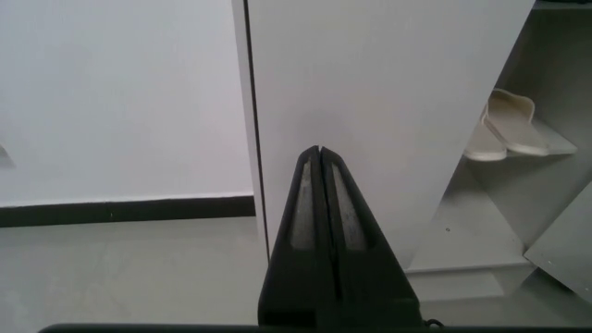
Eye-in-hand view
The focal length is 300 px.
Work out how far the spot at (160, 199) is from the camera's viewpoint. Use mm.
Approx. 713 millimetres.
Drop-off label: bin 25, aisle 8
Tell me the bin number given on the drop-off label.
Bin 25
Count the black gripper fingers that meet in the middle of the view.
There are two black gripper fingers.
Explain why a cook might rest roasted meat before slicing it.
Resting helps the meat keep more of its juices when it is cut.
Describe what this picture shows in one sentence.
A black gripper points toward an open white cabinet door, with pale footwear-like items on a shelf to the right and a pale floor below.
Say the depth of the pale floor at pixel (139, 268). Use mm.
Approx. 659 millimetres.
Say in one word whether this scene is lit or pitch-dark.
Lit
